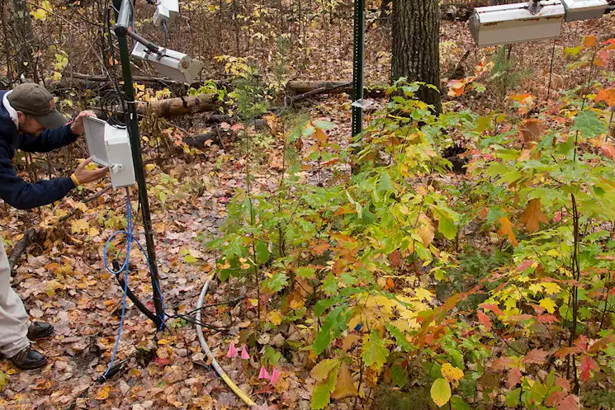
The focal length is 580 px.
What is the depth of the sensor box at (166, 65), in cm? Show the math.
Opposite edges: (131, 53), (199, 74)
Physical size ≈ 37.0 cm
Size in pixels = √((199 - 131)² + (74 - 53)²) = 71 px
Depth = focal length · physical size / size in pixels = 580 · 37.0 / 71 = 302.3 cm
